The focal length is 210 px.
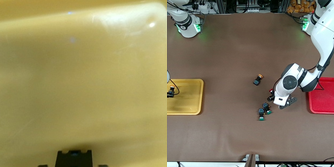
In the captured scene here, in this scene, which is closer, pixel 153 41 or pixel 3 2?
pixel 3 2

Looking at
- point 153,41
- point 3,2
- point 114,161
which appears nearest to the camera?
point 3,2

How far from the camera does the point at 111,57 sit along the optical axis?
0.520ft

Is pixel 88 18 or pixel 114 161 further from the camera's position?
pixel 114 161

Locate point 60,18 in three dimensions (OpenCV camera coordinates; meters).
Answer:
(-0.016, -0.046, 0.152)

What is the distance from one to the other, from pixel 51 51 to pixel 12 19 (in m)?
0.034

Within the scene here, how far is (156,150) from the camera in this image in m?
0.177

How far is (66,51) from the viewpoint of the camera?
0.158 m

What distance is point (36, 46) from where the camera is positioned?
0.157 meters

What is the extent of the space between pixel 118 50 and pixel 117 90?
3.1cm

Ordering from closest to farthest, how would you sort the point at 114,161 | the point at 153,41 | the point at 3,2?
the point at 3,2 < the point at 153,41 < the point at 114,161

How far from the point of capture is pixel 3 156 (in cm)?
17.8

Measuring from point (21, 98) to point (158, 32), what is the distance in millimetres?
115

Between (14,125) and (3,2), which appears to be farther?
(14,125)

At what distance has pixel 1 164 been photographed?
0.591ft

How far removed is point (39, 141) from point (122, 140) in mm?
70

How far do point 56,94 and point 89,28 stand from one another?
0.055 meters

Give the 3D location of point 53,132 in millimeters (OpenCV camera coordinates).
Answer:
(-25, 41, 173)

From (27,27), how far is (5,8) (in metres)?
0.020

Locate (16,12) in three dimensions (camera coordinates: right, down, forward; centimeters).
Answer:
(-4.5, -4.7, 14.4)

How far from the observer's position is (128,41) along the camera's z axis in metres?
0.156

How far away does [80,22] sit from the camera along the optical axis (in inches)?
6.02

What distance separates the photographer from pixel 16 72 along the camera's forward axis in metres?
0.161
